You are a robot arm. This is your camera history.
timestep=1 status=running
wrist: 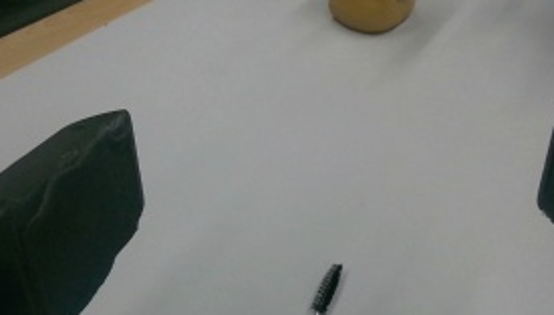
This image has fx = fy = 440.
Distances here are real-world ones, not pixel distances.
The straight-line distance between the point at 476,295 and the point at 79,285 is eight inches.
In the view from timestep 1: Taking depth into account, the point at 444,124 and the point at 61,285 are eleven inches apart.
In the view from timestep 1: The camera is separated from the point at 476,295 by eight inches.
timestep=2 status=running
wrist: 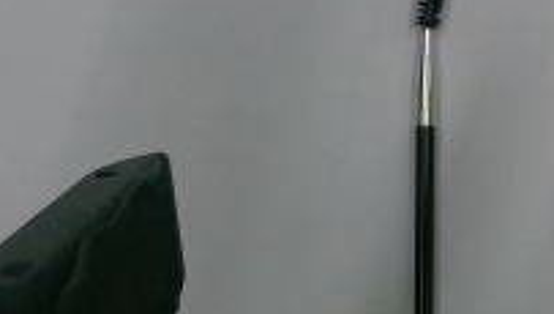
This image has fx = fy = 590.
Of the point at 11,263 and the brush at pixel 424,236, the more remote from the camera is the brush at pixel 424,236.
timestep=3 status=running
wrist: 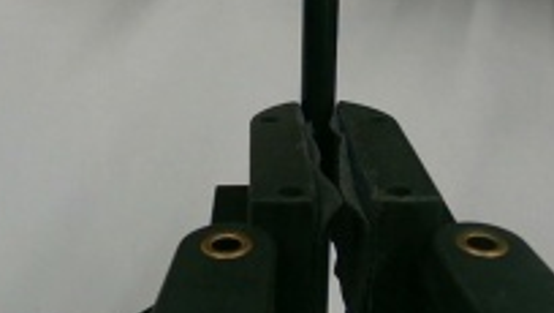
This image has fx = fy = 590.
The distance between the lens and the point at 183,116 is ten inches.
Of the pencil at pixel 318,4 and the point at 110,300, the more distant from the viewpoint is the point at 110,300.
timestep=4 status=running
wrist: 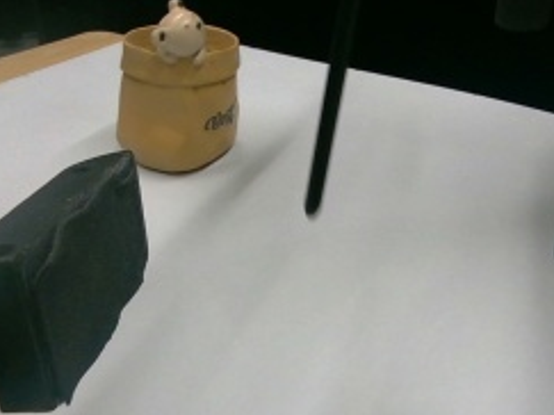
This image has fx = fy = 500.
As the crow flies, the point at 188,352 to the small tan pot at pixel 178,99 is six inches.
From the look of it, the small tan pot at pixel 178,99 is twelve inches from the camera.
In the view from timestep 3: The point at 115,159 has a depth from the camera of nine inches.
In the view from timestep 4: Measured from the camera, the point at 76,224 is three inches away.
